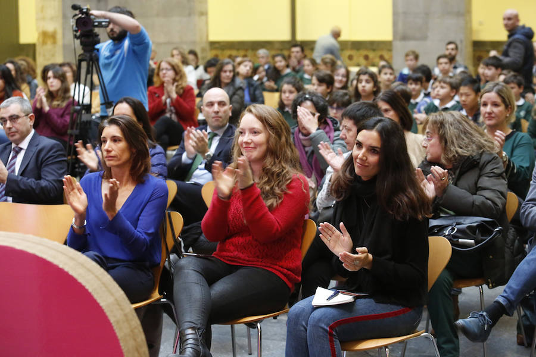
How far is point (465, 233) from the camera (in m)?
3.133
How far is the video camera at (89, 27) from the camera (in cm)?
475.0
